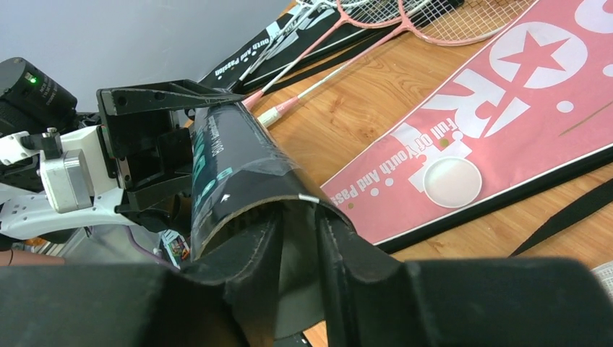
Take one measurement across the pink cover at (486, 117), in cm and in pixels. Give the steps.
Real size ~ 17.7 cm
Endpoints: (451, 76), (537, 176)
Size in the image = sqrt((537 - 451)**2 + (176 - 76)**2) = 132 px
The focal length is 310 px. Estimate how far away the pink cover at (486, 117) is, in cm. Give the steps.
Distance = focal length * real size / size in the image = 310 * 17.7 / 132 = 41.6 cm
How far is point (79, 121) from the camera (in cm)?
31.7
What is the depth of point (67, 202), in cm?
23.7
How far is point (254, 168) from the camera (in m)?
0.144
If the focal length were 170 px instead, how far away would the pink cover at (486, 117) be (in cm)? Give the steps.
Distance = focal length * real size / size in the image = 170 * 17.7 / 132 = 22.8 cm
